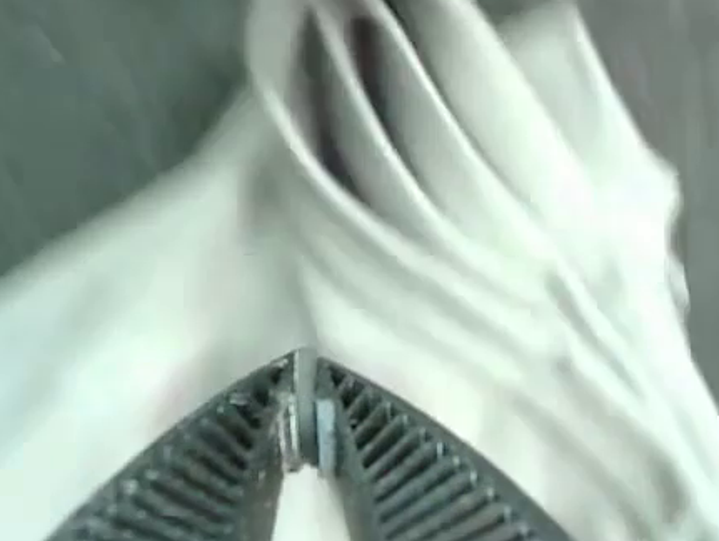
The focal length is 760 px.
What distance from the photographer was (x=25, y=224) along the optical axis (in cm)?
14.9

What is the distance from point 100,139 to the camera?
0.141 meters

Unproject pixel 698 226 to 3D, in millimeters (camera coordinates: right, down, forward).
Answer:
(66, -9, 146)

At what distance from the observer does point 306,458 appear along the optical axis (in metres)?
0.126

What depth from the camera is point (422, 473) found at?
0.102 metres

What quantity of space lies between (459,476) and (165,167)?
0.079 meters

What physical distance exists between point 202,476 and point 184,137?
0.217ft

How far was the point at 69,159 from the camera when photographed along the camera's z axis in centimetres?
14.3

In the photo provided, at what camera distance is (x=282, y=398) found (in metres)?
0.121

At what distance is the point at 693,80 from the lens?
5.29 inches

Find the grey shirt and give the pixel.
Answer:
(416, 184)

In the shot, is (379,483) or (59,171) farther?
(59,171)

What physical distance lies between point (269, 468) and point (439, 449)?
24 millimetres

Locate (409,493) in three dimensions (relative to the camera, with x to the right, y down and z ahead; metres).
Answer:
(0.006, 0.029, 0.098)

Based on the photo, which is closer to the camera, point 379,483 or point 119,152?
point 379,483

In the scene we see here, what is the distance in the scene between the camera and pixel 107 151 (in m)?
0.142
